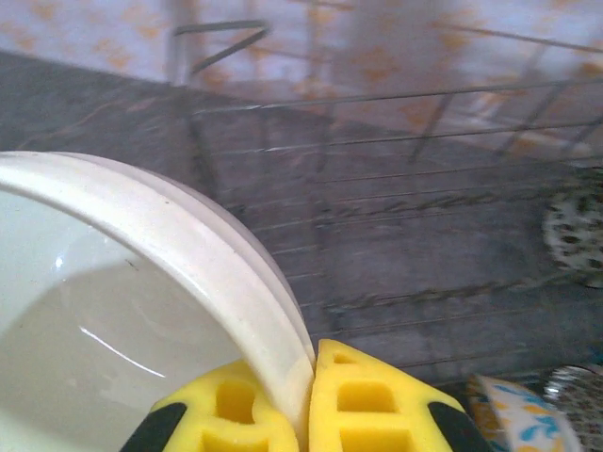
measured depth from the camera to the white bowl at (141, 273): 4.4 in
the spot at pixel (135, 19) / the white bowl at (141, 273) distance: 17.8 in
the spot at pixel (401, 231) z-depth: 17.8 in
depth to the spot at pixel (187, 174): 18.7 in
